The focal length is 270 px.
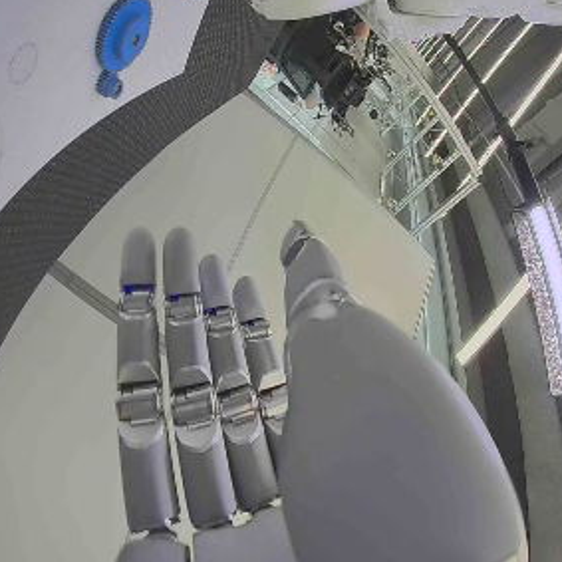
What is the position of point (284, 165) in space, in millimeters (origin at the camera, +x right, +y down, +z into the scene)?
(9, -436, 1252)

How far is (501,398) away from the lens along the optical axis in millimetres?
1567

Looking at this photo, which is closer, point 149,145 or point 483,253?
point 149,145

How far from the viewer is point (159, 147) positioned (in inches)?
16.85

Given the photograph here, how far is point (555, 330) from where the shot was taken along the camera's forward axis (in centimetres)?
36.7

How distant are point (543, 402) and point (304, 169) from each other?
6.786ft

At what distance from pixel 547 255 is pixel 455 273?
2.336 metres

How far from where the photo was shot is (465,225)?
2579mm

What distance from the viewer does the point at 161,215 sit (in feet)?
3.684

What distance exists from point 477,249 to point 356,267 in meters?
1.963

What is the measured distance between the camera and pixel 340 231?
126.7 centimetres

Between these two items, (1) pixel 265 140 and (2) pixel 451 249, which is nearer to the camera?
(1) pixel 265 140

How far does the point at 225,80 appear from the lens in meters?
0.514

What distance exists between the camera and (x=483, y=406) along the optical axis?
1.673 m

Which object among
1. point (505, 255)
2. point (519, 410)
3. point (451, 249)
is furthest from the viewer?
point (451, 249)

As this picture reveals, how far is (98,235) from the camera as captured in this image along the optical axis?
3.418 ft

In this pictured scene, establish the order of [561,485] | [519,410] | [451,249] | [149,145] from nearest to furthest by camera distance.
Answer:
[149,145] < [561,485] < [519,410] < [451,249]

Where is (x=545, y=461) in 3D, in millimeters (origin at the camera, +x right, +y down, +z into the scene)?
(1775, 926, 1047)

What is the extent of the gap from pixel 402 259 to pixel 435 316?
130.1cm

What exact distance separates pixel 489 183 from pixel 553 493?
8.522 ft

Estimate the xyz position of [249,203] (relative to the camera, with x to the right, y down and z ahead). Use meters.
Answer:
(-0.145, -0.278, 1.210)

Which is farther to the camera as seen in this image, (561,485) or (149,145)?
(561,485)

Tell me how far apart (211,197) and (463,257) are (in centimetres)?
257.0
